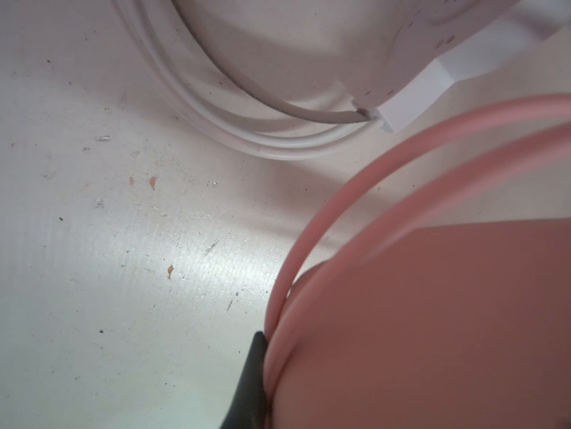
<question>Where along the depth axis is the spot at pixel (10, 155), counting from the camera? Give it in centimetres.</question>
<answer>12.4</answer>
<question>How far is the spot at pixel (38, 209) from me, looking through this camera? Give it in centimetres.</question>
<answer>13.6</answer>
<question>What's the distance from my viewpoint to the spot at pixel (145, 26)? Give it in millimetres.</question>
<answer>125</answer>
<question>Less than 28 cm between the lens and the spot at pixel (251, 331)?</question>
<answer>Yes</answer>
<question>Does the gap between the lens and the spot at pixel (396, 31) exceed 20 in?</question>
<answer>No</answer>
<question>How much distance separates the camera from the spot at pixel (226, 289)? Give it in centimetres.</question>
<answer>19.5</answer>
